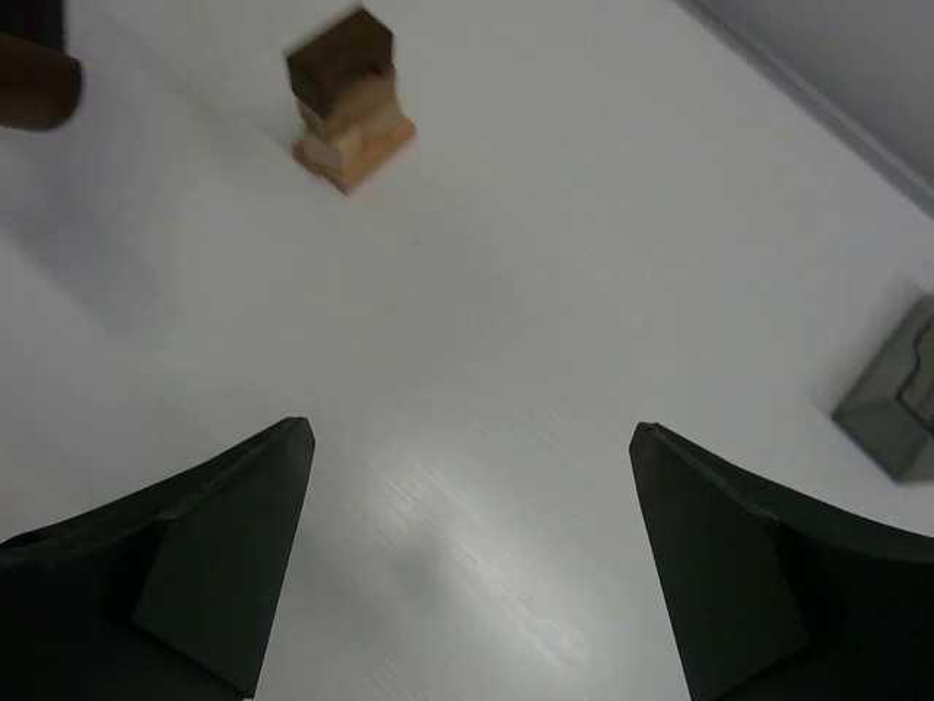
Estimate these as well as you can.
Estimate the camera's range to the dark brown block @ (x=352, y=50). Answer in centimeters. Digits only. 32.7
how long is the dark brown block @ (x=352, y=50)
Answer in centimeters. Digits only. 6.6
